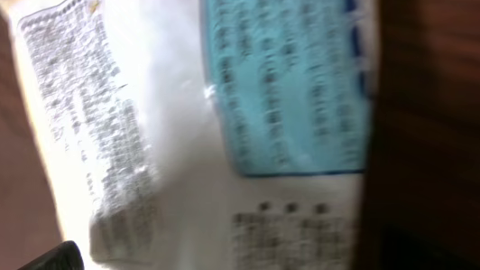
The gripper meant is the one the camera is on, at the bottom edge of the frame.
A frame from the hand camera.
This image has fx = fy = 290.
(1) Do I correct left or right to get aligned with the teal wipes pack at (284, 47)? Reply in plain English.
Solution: Right for the teal wipes pack at (284, 47).
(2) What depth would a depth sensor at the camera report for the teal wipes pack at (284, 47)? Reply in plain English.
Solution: That's 6.5 centimetres.
